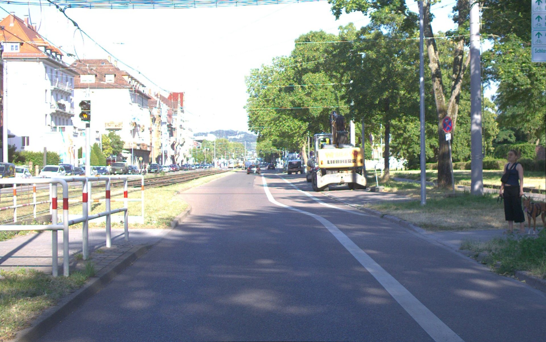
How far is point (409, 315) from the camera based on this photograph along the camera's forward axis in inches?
388

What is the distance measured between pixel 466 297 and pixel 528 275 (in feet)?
6.16

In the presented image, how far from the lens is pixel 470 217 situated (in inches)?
925

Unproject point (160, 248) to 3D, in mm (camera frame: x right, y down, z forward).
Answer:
(-1863, 1355, 16351)

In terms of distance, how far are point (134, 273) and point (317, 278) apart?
2.45 m

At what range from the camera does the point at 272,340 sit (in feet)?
27.6

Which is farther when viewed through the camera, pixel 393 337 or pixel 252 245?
pixel 252 245

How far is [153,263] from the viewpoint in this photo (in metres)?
14.4

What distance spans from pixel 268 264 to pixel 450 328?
5511 millimetres

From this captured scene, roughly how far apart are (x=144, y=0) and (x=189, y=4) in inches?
60.4

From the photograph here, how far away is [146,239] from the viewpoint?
18.1m

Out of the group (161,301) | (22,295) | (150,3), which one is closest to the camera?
(22,295)

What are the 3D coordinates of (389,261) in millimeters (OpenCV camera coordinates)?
(1840, 1451, 15167)

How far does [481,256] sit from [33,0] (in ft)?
71.6

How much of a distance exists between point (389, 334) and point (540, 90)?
40188 millimetres

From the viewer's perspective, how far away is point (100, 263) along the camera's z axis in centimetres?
1310

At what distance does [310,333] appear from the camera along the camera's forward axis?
8.84m

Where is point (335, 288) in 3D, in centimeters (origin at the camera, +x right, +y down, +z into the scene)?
(78, 145, 1181)

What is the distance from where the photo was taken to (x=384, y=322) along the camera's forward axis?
371 inches

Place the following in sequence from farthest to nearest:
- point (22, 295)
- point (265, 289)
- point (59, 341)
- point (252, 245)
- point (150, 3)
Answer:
point (150, 3) > point (252, 245) > point (265, 289) > point (22, 295) > point (59, 341)

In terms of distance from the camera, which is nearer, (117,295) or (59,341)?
(59,341)

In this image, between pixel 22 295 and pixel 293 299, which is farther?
pixel 293 299

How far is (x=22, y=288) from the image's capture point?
1006 cm
